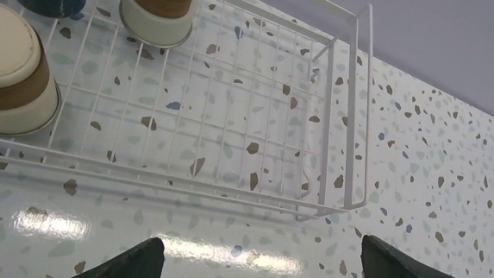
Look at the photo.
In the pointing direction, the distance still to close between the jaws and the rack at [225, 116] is 28 cm.
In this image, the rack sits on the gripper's left.
